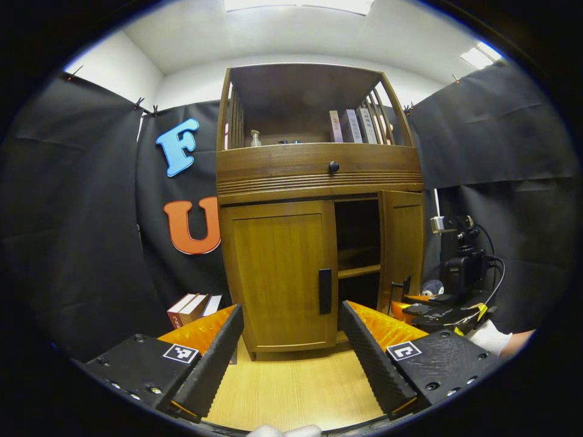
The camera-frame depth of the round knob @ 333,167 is 41 cm.
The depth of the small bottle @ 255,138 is 70 cm.
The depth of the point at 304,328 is 45 cm.
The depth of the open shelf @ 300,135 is 78 cm.
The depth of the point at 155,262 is 80 cm.
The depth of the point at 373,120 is 64 cm.
